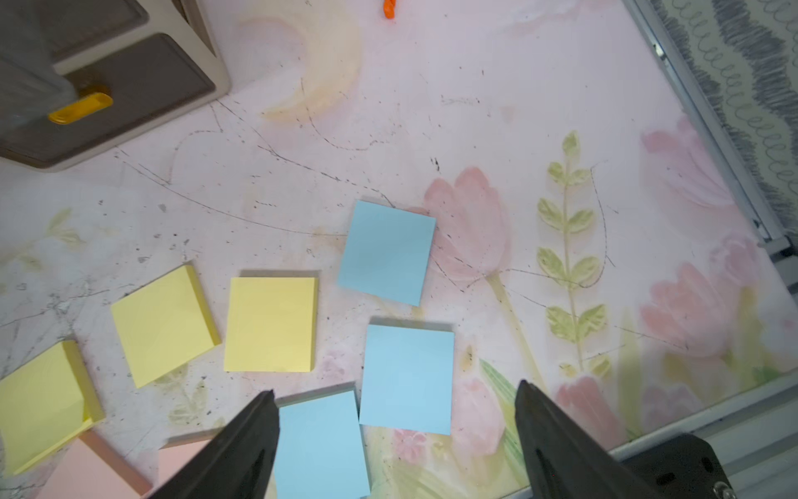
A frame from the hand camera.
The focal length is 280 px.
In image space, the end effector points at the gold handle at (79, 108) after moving up.
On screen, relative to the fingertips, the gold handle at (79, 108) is higher.
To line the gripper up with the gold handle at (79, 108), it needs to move 262 millimeters to the left.
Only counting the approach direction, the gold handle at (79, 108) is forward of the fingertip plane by 188 millimeters.
